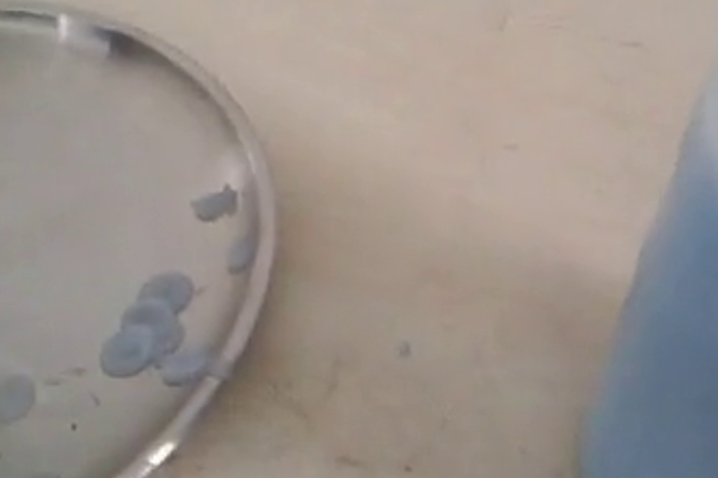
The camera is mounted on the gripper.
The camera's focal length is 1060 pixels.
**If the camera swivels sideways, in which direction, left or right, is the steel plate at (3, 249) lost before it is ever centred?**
right

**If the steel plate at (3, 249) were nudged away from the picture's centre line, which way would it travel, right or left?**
left

